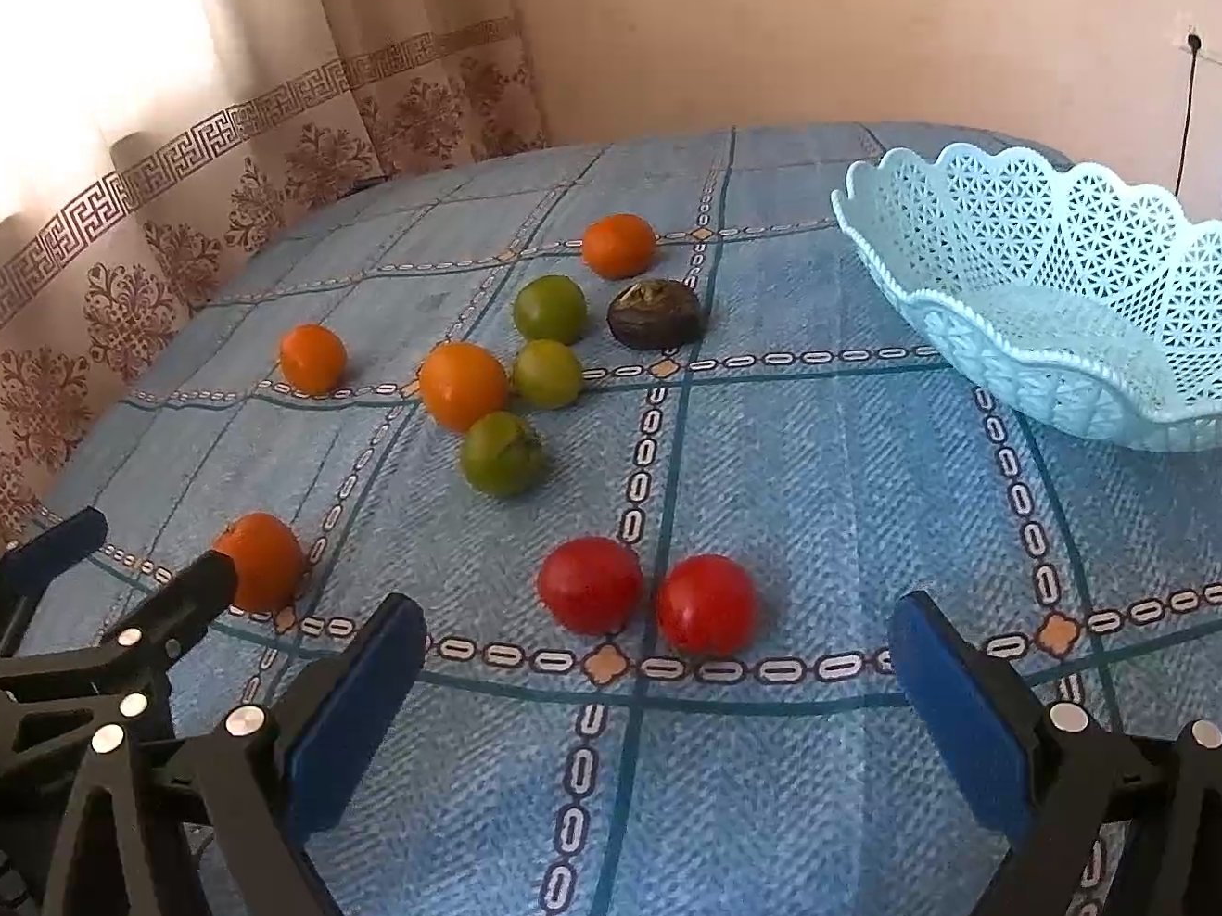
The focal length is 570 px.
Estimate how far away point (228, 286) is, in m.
0.436
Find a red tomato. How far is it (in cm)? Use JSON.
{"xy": [589, 582], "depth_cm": 14.7}
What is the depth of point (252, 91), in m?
0.489
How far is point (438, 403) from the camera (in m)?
0.219
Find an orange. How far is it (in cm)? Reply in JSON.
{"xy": [464, 386], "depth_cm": 21.6}
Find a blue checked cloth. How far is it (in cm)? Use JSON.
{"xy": [589, 837], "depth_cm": 11.5}
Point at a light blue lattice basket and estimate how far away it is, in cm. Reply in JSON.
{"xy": [1073, 293], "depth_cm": 21.9}
